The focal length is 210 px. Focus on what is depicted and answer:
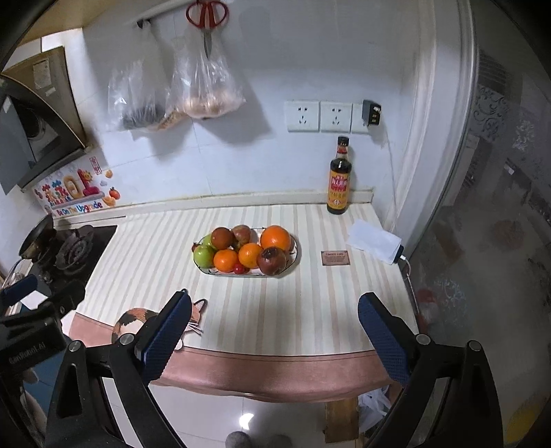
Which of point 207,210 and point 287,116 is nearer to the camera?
point 287,116

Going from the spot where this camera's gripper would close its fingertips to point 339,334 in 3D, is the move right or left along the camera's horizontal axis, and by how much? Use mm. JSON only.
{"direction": "right", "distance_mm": 138}

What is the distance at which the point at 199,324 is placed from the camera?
43.9cm

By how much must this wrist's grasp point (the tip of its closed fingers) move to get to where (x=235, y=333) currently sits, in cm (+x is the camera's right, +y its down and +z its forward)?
(-8.6, 17.8, 29.4)

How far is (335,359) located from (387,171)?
58.0 centimetres

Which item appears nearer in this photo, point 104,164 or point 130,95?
point 130,95

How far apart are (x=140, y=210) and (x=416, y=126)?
974mm

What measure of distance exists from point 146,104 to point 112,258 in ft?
1.718

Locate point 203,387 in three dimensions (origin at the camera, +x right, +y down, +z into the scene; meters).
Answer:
(-0.148, 0.319, 0.344)

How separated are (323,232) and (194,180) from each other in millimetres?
451

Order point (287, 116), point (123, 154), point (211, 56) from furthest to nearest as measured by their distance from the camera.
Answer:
1. point (123, 154)
2. point (287, 116)
3. point (211, 56)

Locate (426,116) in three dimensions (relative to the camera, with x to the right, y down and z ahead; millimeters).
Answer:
(354, -274, 343)

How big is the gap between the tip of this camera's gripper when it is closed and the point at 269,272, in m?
0.338

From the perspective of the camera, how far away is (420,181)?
469 millimetres

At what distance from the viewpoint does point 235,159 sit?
2.003ft

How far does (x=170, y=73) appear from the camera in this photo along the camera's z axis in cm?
37.4

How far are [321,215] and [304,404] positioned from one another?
3.150 ft

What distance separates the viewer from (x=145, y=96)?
0.363 meters

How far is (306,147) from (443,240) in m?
0.482

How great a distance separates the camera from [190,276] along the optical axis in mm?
535

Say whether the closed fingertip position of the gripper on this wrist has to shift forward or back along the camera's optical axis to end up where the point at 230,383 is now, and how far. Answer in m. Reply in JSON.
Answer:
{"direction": "forward", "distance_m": 0.214}

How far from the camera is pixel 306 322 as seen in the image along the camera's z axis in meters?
0.431

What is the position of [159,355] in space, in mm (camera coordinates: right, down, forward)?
(-49, 52, 71)

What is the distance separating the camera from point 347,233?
23.72 inches

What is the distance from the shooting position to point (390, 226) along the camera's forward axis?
2.029 ft

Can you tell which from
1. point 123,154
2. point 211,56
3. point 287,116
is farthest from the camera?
point 123,154

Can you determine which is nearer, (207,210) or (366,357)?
(366,357)
